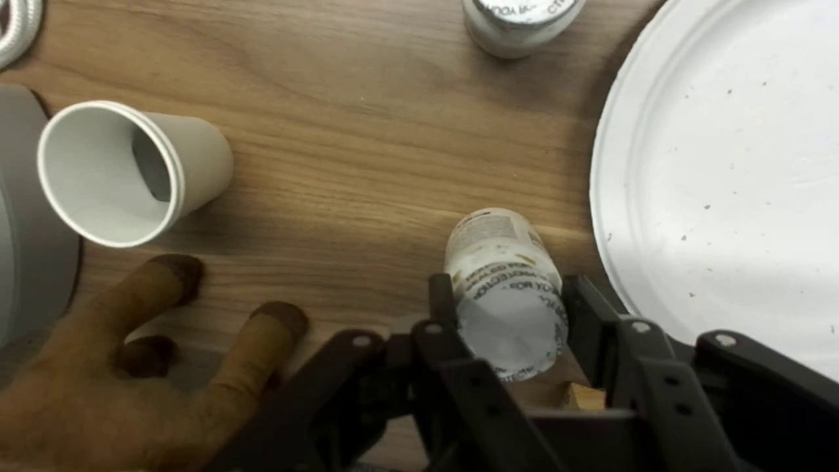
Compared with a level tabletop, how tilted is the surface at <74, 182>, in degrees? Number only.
73
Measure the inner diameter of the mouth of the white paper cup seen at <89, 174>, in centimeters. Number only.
6
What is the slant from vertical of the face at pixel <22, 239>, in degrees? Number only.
3
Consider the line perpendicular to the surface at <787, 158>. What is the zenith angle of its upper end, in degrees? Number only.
0
